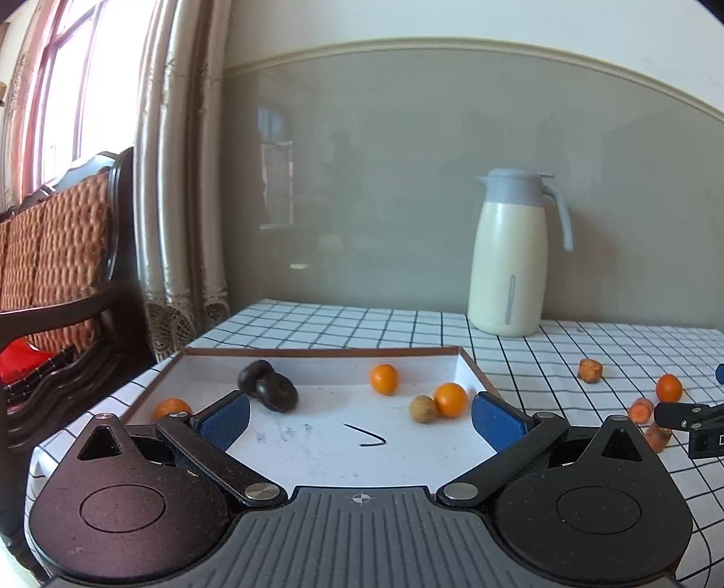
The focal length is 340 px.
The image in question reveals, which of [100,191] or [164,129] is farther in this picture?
[100,191]

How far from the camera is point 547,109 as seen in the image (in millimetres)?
507

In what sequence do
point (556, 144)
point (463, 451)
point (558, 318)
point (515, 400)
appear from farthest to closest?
point (558, 318) > point (556, 144) > point (515, 400) > point (463, 451)

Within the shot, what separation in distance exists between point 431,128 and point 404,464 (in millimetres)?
585

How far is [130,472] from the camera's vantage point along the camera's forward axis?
0.057 m

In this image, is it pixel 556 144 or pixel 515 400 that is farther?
pixel 556 144

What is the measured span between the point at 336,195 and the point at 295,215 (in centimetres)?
10.0

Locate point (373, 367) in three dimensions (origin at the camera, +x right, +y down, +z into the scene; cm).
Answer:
(1.3, 6.1, 38.2)

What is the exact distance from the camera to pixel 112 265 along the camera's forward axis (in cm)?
63.5

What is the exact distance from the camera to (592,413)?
31.2cm

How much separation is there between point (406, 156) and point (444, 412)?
0.492 metres

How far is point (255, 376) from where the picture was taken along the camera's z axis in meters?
0.337

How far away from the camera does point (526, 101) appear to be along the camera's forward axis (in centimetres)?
51.4

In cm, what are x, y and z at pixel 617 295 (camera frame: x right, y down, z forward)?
(54.6, -3.9, 57.4)

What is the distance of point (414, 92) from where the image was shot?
0.561 meters

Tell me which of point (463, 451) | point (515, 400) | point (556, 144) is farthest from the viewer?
point (556, 144)

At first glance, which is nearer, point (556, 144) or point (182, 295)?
point (556, 144)

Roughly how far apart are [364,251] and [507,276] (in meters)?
0.293

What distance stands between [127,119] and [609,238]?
4.787ft

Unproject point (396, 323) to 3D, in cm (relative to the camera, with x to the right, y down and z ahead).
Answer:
(6.0, 1.7, 59.7)

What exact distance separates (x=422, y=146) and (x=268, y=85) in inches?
14.91

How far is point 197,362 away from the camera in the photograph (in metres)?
0.366

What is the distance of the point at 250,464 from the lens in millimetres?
256
